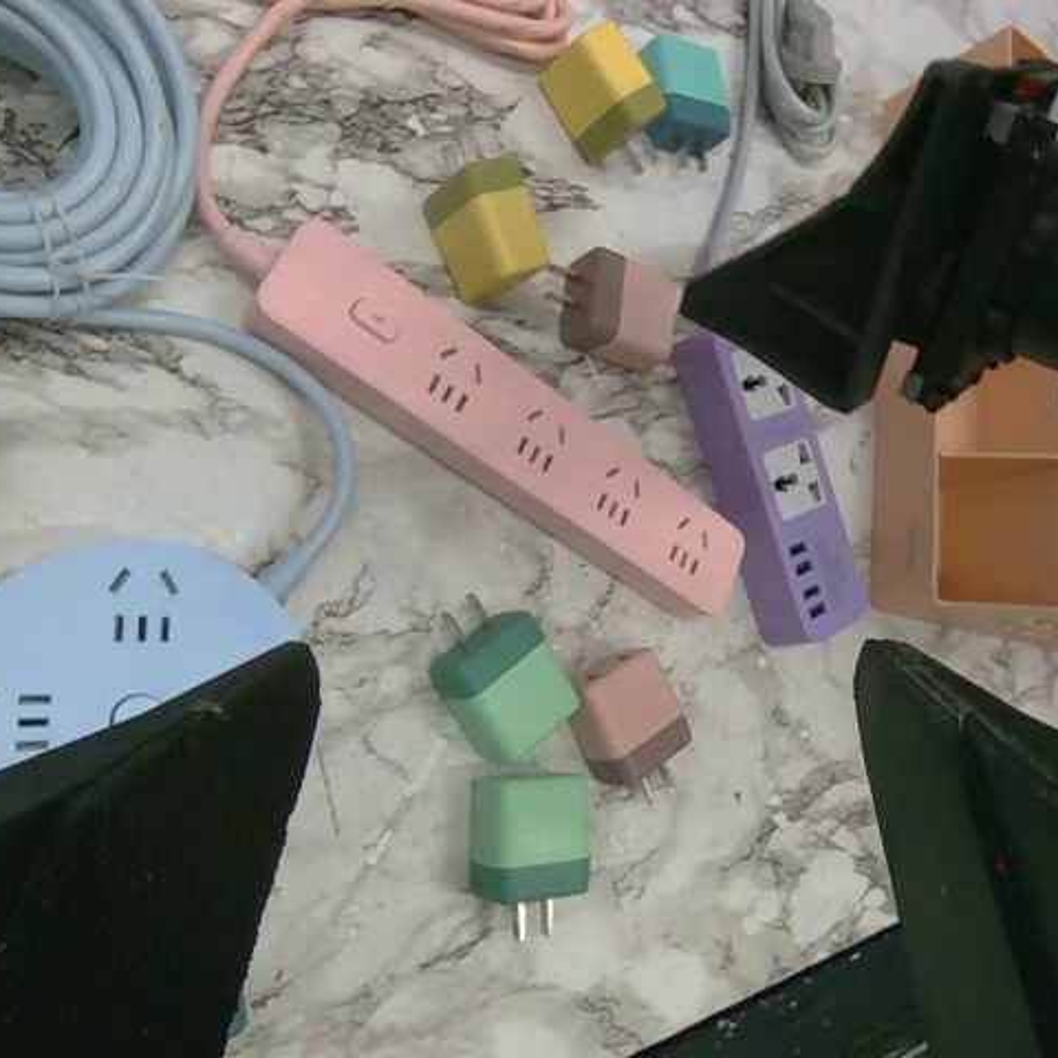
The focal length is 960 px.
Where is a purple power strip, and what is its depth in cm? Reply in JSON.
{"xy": [757, 435], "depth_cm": 45.0}
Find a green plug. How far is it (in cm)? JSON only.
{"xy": [530, 810], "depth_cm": 35.8}
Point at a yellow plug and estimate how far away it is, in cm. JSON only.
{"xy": [600, 89], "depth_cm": 41.4}
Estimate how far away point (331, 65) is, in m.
0.38
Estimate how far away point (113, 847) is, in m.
0.09
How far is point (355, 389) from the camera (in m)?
0.35
